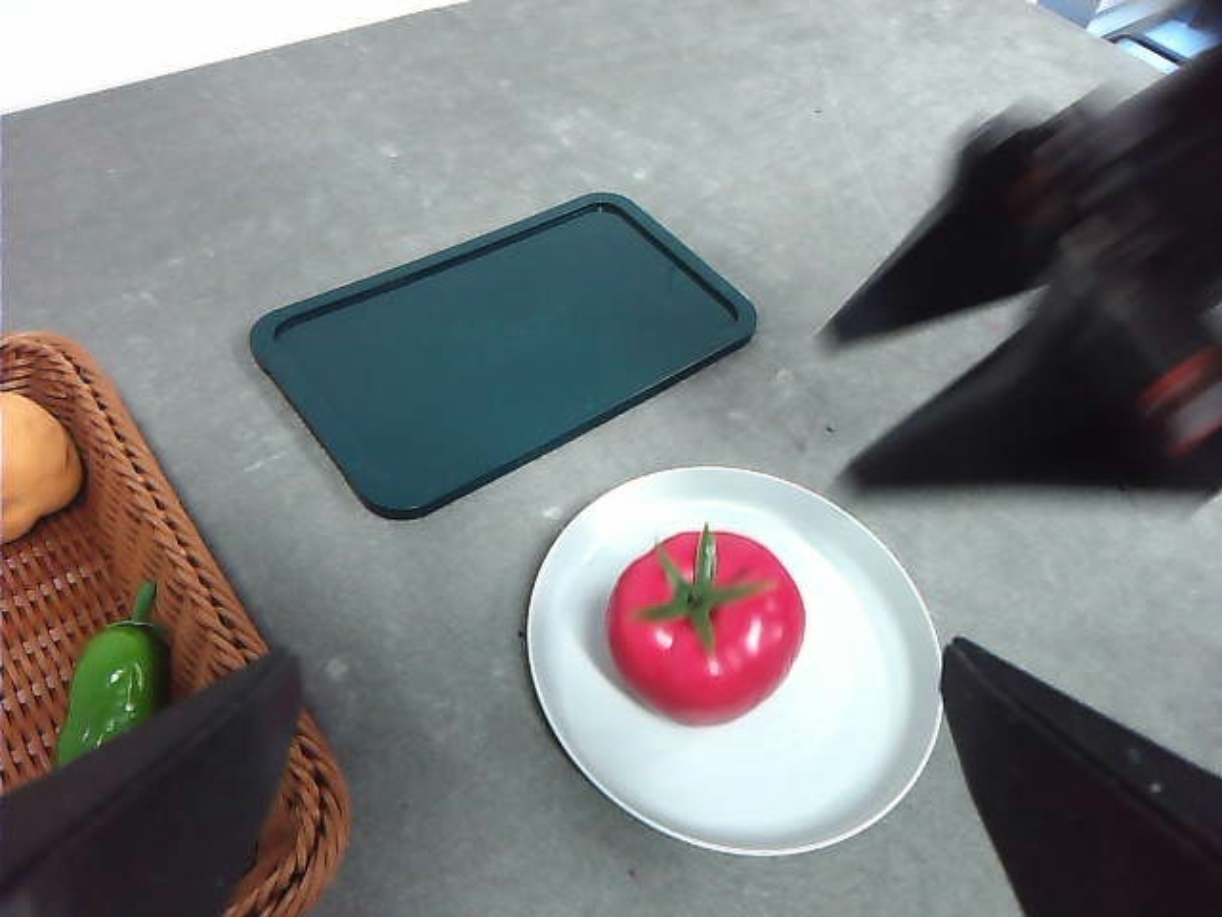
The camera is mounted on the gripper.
> I'm curious how wide the tomato is.
approximately 8.4 cm
> Camera-wise, the brown wicker basket or the dark rectangular tray, which is closer?
the brown wicker basket
> From where this photo was taken, how far away is the tomato?
approximately 35.6 cm
